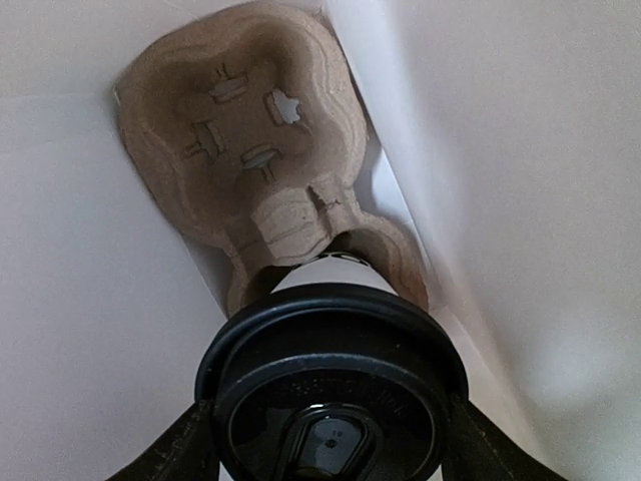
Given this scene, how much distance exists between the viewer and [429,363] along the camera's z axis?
8.6 centimetres

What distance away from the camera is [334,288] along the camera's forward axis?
3.53 inches

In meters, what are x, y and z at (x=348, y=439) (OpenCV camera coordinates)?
(0.005, 0.049, 0.073)

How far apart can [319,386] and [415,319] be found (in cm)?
3.1

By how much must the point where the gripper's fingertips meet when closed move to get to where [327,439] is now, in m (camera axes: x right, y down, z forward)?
(-0.001, -0.006, -0.019)

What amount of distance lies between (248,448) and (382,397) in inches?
1.59

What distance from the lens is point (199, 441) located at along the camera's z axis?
7.3 cm

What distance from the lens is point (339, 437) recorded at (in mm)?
73

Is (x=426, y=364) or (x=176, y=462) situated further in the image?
(x=426, y=364)

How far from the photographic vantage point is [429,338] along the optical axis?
8.8cm

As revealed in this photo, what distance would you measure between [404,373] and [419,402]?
0.012 m

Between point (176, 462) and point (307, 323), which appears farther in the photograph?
point (307, 323)

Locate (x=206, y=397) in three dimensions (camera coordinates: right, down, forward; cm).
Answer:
(-3.5, 4.7, 9.0)

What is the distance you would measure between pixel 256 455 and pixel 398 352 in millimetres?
50

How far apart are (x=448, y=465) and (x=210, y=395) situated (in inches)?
2.92

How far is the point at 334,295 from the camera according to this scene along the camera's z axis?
0.088 m

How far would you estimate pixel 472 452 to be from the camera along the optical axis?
0.224ft

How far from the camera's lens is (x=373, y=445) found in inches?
3.12

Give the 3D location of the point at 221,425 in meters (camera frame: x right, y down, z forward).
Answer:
(-0.028, 0.051, 0.080)

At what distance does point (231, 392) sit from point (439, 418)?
54 mm

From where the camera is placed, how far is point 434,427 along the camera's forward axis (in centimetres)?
7.9

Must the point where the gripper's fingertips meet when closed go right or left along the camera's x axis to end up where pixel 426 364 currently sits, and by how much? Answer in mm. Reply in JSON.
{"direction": "right", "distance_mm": 25}

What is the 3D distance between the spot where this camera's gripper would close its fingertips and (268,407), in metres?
0.024
